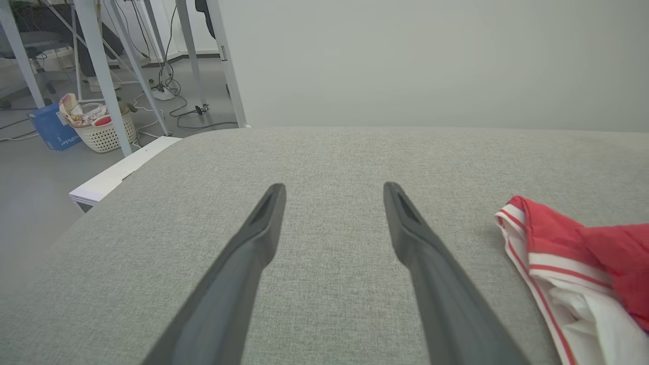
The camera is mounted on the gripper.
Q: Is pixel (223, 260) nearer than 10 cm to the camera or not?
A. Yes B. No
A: A
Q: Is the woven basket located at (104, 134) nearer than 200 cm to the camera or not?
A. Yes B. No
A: A
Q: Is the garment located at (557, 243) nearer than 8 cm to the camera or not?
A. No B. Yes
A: A
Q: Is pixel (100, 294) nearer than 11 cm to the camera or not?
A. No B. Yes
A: A
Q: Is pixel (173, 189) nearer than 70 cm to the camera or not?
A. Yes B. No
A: A
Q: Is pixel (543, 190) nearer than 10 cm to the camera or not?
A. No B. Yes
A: A
